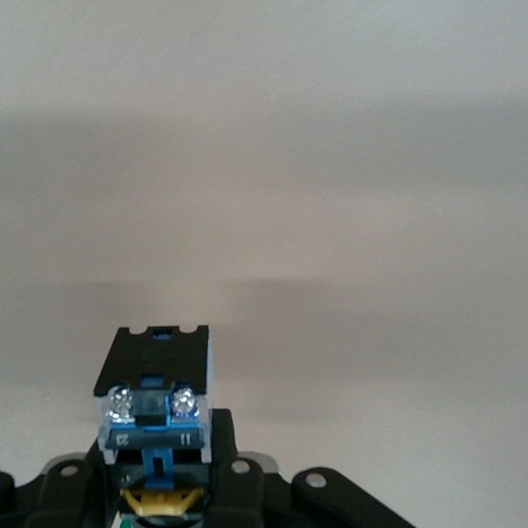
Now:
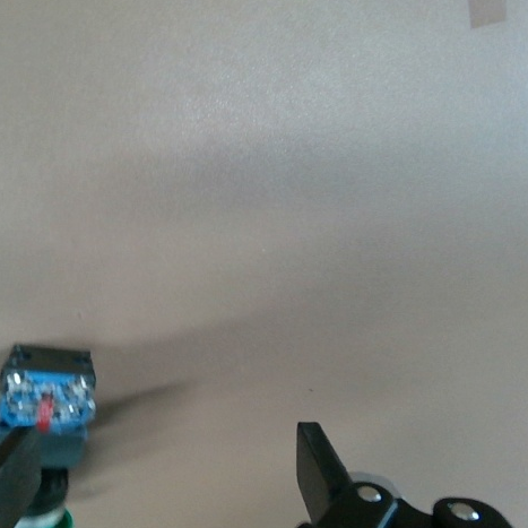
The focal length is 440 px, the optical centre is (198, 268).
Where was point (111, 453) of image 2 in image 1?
out of view
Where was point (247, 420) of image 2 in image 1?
[82, 54]
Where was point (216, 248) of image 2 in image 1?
out of view
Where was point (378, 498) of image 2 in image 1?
on the gripper
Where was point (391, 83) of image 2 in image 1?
out of view
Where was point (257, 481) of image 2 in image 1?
[95, 156]
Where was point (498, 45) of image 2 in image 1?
out of view
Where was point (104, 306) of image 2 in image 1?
out of view
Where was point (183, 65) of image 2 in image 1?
out of view
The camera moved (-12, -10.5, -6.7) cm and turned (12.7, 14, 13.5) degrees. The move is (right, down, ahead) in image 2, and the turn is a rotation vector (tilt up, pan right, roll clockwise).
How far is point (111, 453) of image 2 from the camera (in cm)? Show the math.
Same point in image 1: out of view, so can't triangulate
Depth: about 20.6 cm
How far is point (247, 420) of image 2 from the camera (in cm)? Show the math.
Same point in image 1: (82, 54)
Lens distortion: small
Corrected for the turn = (82, 54) rotated by (-12.7, -14, -13.5) degrees = (-68, 194)
Parallax in x = -68 - 247 = -315 px
Pixels from centre = -68 - 198 = -266 px
Depth = (focal length * move right - pixels from centre * move ahead) / parallax = (440 * (-12) - (-266) * (-6.7)) / (-315) = (-5280 - 1782.2) / (-315) = -7062.2 / (-315) = 22.4 cm
